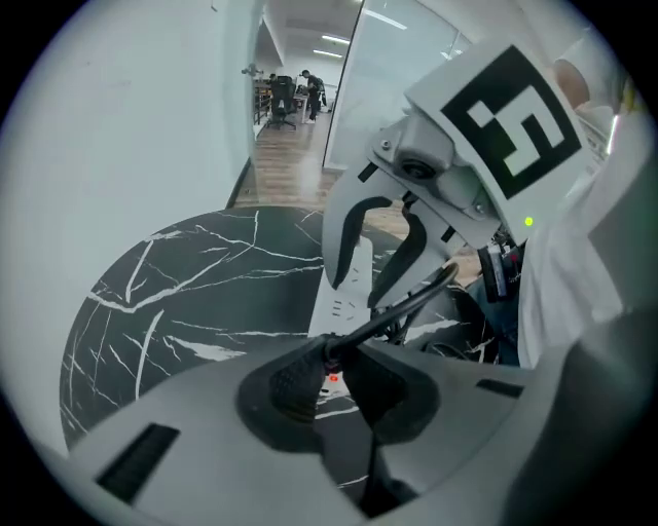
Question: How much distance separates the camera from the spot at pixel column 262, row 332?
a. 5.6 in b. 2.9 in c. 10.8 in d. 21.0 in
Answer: a

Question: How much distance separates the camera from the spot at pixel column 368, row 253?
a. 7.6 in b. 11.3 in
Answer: a

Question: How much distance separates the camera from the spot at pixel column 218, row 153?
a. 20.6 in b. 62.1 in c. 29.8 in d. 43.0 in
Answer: c

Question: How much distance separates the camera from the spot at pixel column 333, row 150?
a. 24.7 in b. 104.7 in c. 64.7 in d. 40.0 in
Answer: c

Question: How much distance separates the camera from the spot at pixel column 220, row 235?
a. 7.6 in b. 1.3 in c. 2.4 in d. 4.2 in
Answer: a

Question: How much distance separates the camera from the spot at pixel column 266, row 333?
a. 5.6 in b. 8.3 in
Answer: a

